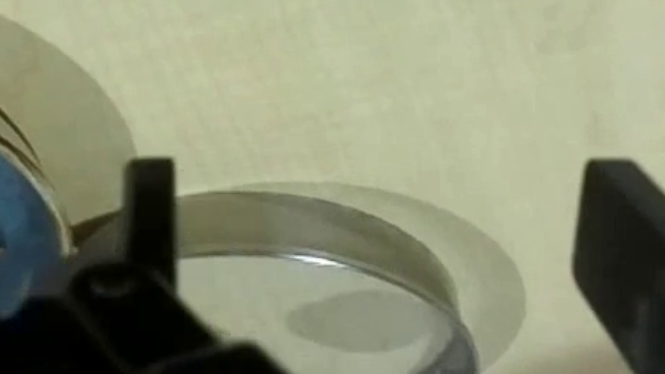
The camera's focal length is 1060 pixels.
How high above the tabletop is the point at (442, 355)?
~19 millimetres.
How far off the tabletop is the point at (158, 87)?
~0 millimetres.
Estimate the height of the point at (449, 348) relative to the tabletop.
~20 millimetres.
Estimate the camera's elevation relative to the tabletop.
~265 millimetres.
